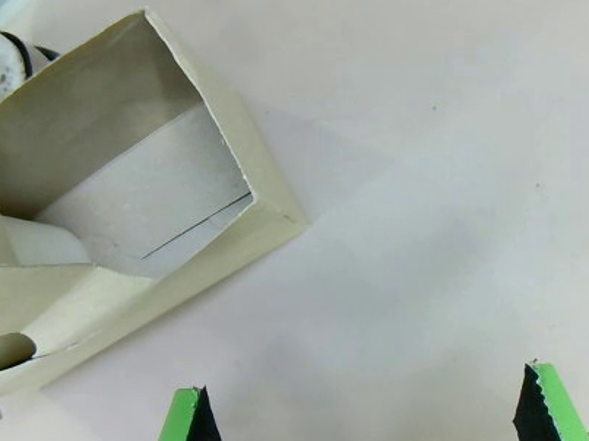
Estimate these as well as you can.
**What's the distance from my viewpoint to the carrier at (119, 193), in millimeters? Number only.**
271

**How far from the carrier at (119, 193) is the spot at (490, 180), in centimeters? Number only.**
18.7

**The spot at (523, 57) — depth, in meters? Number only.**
0.235

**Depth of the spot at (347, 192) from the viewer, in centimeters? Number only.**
24.5

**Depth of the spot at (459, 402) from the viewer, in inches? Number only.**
8.7

